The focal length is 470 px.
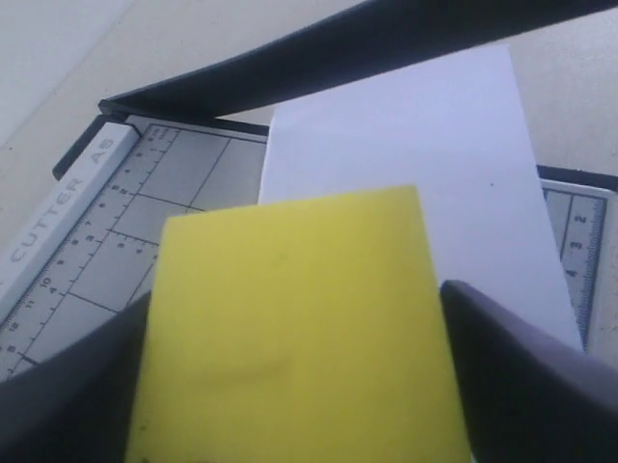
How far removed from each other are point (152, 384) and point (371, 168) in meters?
0.12

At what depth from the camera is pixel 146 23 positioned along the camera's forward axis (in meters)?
0.38

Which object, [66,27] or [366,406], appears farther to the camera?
[66,27]

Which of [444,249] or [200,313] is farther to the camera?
[444,249]

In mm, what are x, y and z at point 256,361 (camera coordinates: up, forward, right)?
(-30, 96, -10)

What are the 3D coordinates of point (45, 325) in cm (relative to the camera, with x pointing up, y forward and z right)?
(-4.5, 18.9, -10.3)

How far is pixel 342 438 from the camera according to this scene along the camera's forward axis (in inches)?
3.37

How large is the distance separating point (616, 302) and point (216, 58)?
26.9 centimetres

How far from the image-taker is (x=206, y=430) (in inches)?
3.55

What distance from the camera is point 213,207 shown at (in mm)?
200

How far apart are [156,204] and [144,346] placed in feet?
0.42

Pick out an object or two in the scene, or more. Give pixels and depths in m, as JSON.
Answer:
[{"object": "paper", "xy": [406, 145], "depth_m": 0.191}]

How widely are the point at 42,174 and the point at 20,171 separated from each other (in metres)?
0.02

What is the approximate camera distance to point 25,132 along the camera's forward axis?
34.1 centimetres

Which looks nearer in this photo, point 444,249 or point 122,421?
point 122,421

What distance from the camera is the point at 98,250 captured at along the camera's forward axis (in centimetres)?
20.4

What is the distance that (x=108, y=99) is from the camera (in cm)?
26.6

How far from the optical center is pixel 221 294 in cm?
10.6
